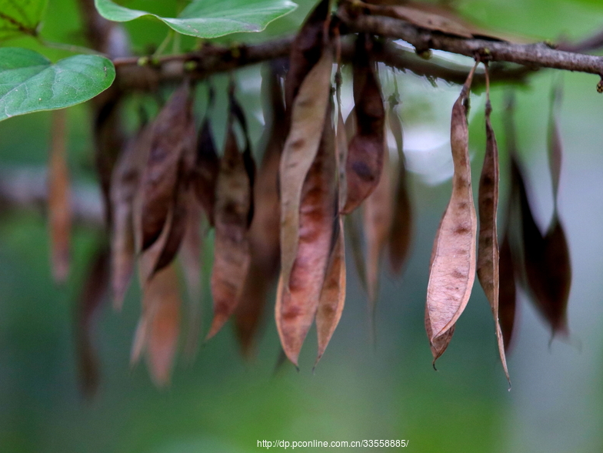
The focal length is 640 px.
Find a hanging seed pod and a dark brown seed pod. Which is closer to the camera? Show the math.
Hanging seed pod: at (490, 226), depth ~ 17.9 cm
Dark brown seed pod: at (364, 129), depth ~ 21.2 cm
Compare the depths: 17.9 < 21.2
Closer: hanging seed pod
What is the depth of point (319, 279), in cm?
19.8
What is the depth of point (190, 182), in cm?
24.3
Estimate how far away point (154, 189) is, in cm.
23.1
